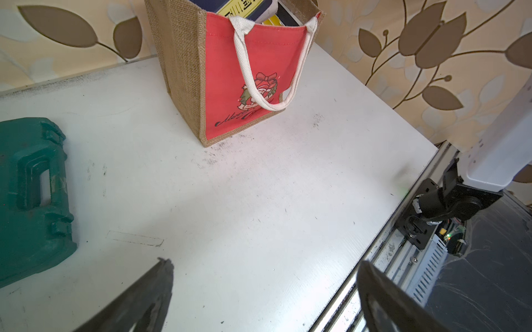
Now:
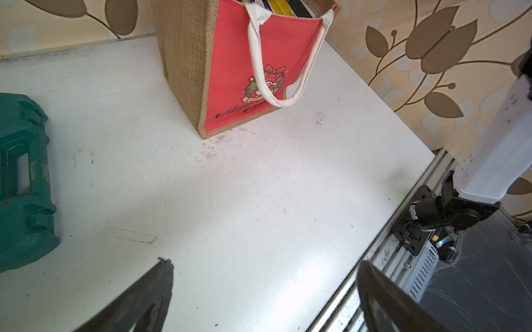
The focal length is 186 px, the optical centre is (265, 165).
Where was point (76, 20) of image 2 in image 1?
[89, 49]
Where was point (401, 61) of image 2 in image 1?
[395, 58]
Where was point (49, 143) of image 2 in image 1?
[67, 159]
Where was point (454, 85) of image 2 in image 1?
[450, 77]
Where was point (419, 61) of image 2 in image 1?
[413, 57]
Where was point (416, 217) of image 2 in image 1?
[420, 210]
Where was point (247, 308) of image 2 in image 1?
[252, 305]
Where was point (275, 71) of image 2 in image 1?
[267, 78]
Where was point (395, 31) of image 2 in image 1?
[386, 30]
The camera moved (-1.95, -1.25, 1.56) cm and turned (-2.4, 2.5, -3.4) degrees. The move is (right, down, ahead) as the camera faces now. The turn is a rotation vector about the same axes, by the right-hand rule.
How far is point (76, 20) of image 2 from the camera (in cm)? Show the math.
Same point in image 1: (89, 49)
Lens distortion: small, but non-square pixels can throw off triangulation
Estimated depth ≈ 41.2 cm
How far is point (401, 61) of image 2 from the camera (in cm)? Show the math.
Same point in image 1: (395, 58)
Lens distortion: small, but non-square pixels can throw off triangulation
Estimated depth ≈ 60.8 cm
